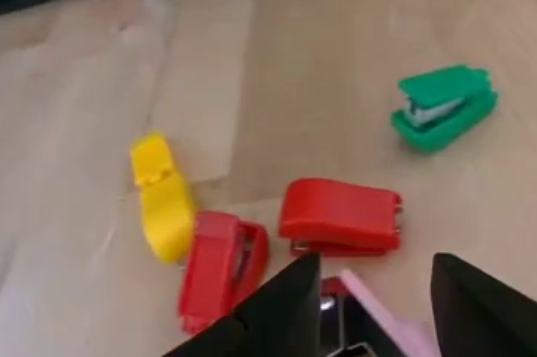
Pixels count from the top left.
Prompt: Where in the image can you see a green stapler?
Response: (446, 106)

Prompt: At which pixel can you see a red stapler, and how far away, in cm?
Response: (341, 216), 14.9 centimetres

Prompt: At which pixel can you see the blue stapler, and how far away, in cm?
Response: I can't see the blue stapler here.

